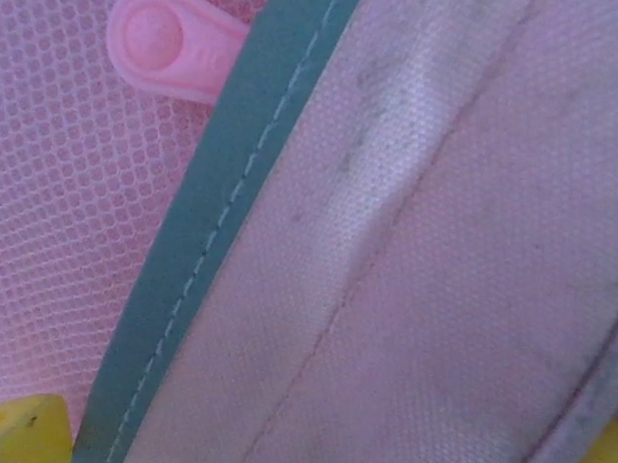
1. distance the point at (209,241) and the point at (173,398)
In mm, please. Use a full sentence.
The distance of the point at (209,241) from the point at (173,398) is about 26 millimeters.
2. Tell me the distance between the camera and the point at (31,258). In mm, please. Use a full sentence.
The point at (31,258) appears at a camera distance of 94 millimeters.
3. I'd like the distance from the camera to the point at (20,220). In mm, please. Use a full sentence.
In camera coordinates, the point at (20,220) has a depth of 94 millimeters.
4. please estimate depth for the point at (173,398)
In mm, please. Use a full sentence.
The range from the camera to the point at (173,398) is 80 millimeters.
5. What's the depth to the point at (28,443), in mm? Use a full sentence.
The z-distance from the camera to the point at (28,443) is 78 millimeters.
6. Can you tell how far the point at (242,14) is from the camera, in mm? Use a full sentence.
Relative to the camera, the point at (242,14) sits at a depth of 80 millimeters.
